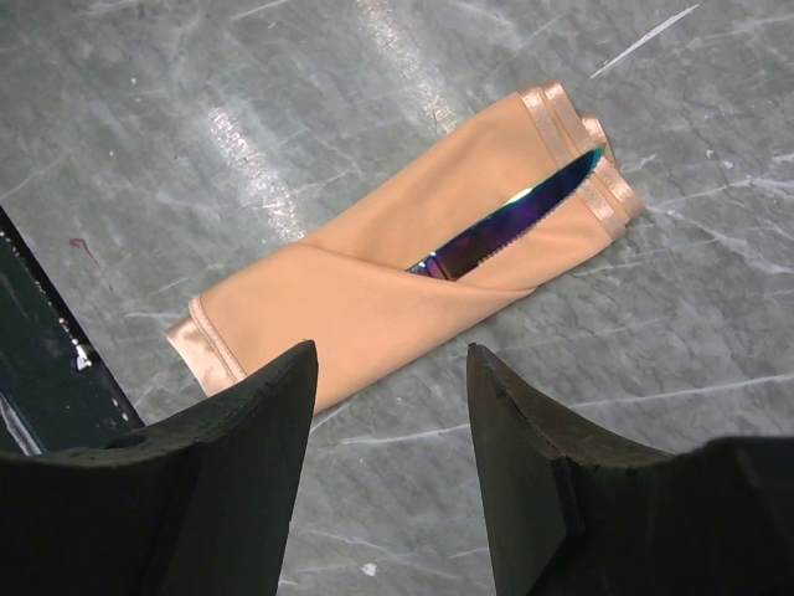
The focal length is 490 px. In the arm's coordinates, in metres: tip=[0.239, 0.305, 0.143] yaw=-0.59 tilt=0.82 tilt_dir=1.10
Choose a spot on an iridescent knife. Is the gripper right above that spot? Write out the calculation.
Iridescent knife: at (500, 229)
Going straight down, the gripper lands at: (423, 318)
Offset right in the picture: about 0.040 m
Offset up in the picture: about 0.047 m
Picture right, in the arm's axes = (cos(yaw), sin(yaw)) = (cos(-0.59), sin(-0.59)) = (0.831, -0.556)
Picture up, in the arm's axes = (-sin(yaw), cos(yaw)) = (0.556, 0.831)
Move = offset right * picture right + offset up * picture up = 0.040 * (0.831, -0.556) + 0.047 * (0.556, 0.831) = (0.059, 0.017) m
Target = tip + move = (0.239, 0.305) + (0.059, 0.017) = (0.298, 0.322) m
Distance to move = sqrt(0.059^2 + 0.017^2) = 0.061 m
Lined up (within 0.02 m)? 0.061 >= 0.02, so no
